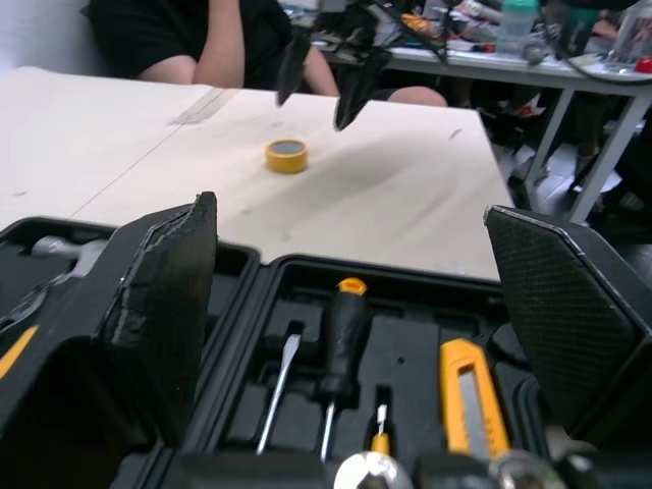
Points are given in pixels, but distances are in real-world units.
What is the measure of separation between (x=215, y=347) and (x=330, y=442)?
76 mm

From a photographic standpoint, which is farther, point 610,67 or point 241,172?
point 610,67

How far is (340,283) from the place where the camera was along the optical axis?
0.827 feet

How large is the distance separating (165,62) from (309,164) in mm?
515

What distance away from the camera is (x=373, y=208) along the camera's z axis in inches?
15.08

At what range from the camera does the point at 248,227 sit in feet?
1.128

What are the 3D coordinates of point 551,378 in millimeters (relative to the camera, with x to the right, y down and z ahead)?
(42, 25, 73)

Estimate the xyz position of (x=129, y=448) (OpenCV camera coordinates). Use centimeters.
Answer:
(-3.2, 3.4, 6.6)

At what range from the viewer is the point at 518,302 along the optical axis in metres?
0.085

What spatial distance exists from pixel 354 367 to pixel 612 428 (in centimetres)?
15.5

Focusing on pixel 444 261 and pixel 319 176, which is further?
pixel 319 176

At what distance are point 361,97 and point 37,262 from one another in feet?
0.992

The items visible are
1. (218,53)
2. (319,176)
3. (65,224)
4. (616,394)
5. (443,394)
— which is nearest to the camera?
(616,394)

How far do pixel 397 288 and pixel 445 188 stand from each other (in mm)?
210

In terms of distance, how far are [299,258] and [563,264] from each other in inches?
8.01

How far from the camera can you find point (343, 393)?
0.193m

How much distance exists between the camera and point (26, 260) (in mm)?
268

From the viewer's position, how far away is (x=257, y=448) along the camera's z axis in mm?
168

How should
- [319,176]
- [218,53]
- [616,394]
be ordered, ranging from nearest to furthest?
[616,394], [319,176], [218,53]

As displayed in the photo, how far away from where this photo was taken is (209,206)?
0.090m

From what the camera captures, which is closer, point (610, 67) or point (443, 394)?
point (443, 394)

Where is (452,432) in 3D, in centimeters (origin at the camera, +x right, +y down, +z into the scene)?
(5.7, 8.5, 17.8)

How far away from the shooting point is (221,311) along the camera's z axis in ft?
0.761
